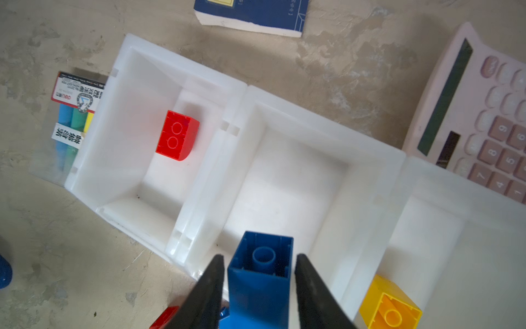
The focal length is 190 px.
Input: In the camera image, which side of the hand is the yellow brick at (389, 304) on: right or left?
Output: right
Input: Tell me if the gripper is on the right or left side of the red brick at (177, 136) as shown in the photo.
Output: right
Input: The blue brick at (260, 273) is the target. Which way does the yellow brick at (389, 304) have to move in the image to reach it, right or left?
Output: left
